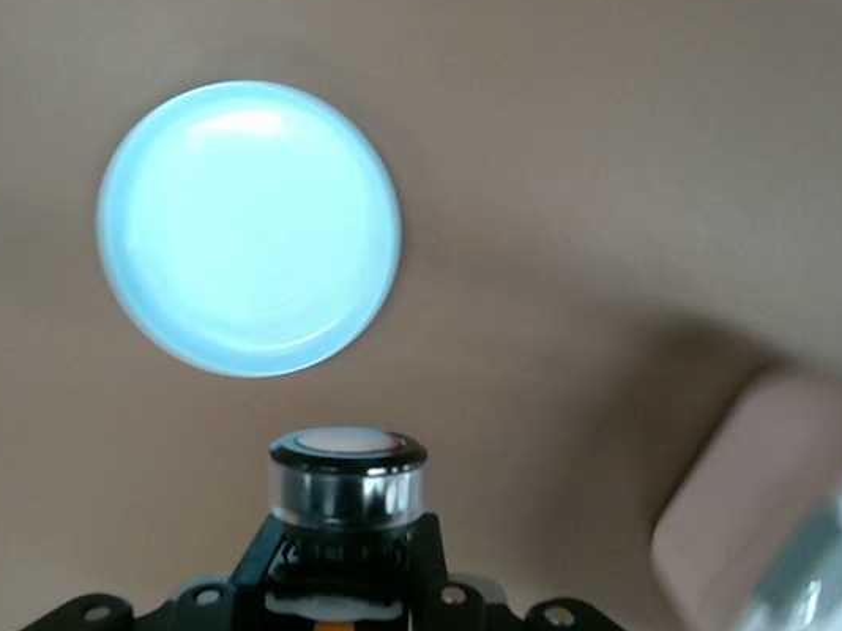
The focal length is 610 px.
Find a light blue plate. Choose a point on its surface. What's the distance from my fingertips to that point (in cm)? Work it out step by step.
Where the fingertips would meet: at (348, 569), depth ~ 16.4 cm
Light blue plate: at (249, 224), depth ~ 39.6 cm
Forward = object depth - fingertip depth = 39.6 - 16.4 = 23.2 cm
Right of the fingertips ~ -7.8 cm
Down from the fingertips ~ -13.6 cm
Straight-line distance = sqrt(forward**2 + right**2 + down**2) = sqrt(23.2**2 + (-7.8)**2 + (-13.6)**2) = 28.0 cm
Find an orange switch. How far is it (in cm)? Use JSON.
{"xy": [346, 472], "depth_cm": 12.7}
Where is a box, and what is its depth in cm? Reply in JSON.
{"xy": [806, 586], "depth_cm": 31.1}
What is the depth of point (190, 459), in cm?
44.6
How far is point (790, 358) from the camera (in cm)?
44.6
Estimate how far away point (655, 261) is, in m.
0.42
